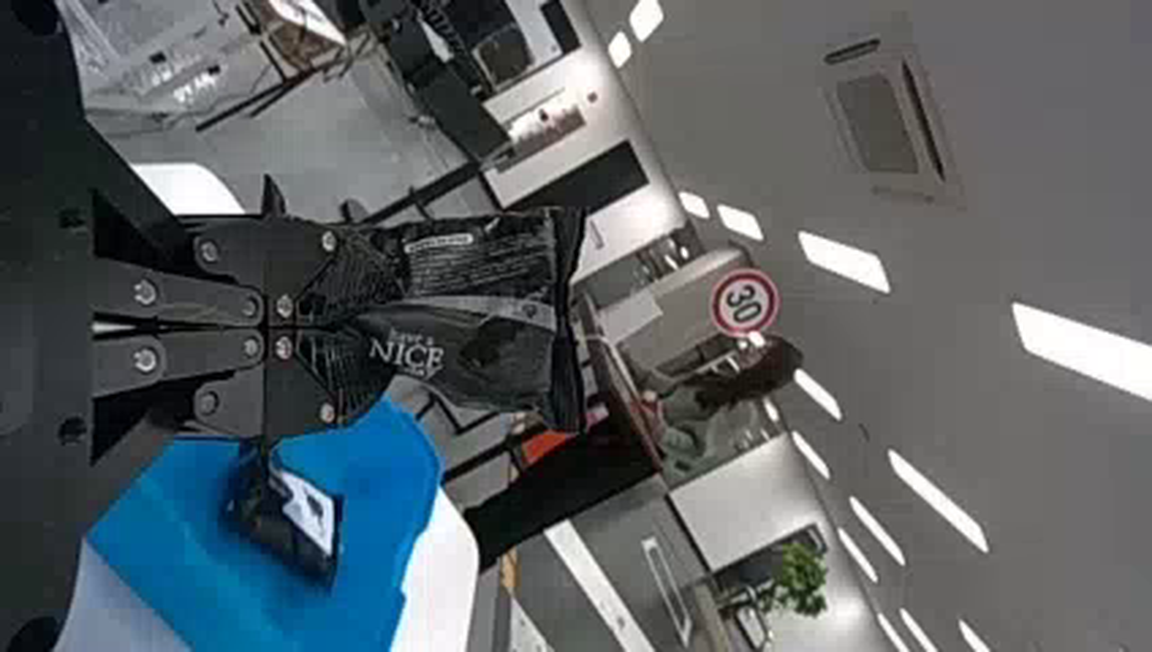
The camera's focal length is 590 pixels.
If the arm slides the black packet seen at (281, 512) to the left in the image, does that move it away from or toward the round sign? Answer in JSON. Answer: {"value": "away from"}
If a depth cutoff kept only the closer of the round sign and the black packet seen at (281, 512), would the round sign be cut out? Answer in JSON. Answer: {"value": "yes"}
Were the round sign swapped with the black packet seen at (281, 512), would the round sign move toward the right side of the frame? Answer in JSON. Answer: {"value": "no"}
Sorting objects by depth in ascending order, with depth measured from the camera, which comes first, the black packet seen at (281, 512) or the round sign? Answer in JSON. Answer: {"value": "the black packet"}
When sorting by increasing size, is it an error if the black packet seen at (281, 512) comes earlier than the round sign? Answer in JSON. Answer: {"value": "no"}
